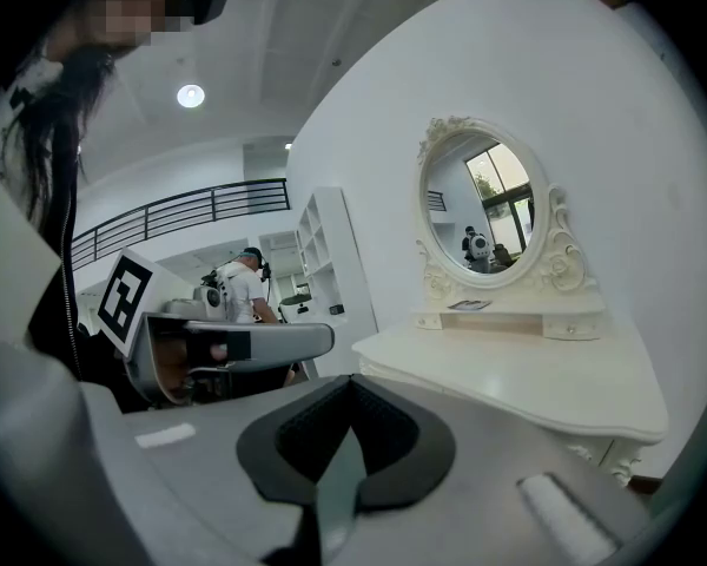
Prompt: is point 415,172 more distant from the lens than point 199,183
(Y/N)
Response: N

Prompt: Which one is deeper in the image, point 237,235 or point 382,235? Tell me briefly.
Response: Measured from the camera, the farther of point 382,235 and point 237,235 is point 237,235.

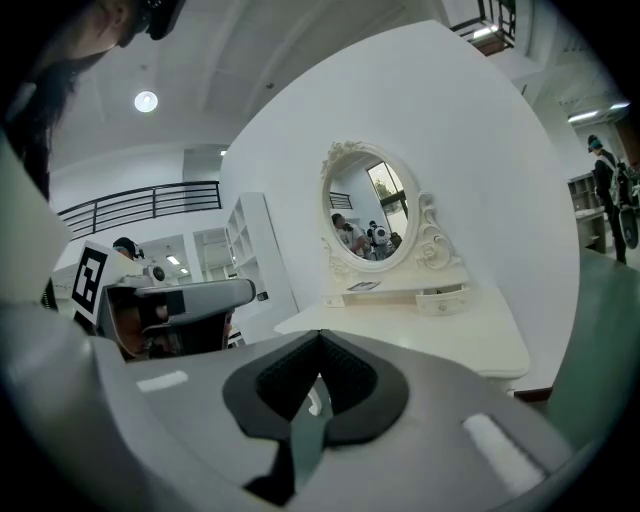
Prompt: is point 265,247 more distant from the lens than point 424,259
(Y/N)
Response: Y

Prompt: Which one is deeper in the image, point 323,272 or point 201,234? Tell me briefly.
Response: Measured from the camera, the farther of point 201,234 and point 323,272 is point 201,234.

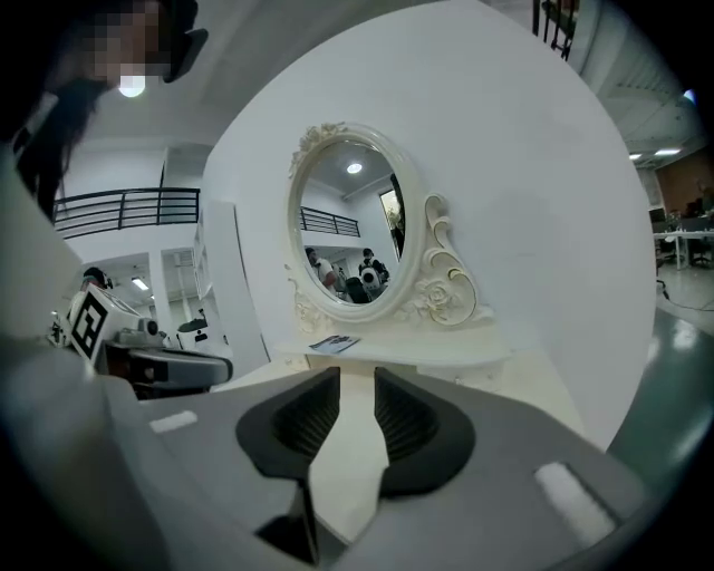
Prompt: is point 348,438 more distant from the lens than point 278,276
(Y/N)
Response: N

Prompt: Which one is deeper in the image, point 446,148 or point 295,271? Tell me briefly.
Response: Measured from the camera, the farther of point 295,271 and point 446,148 is point 295,271.

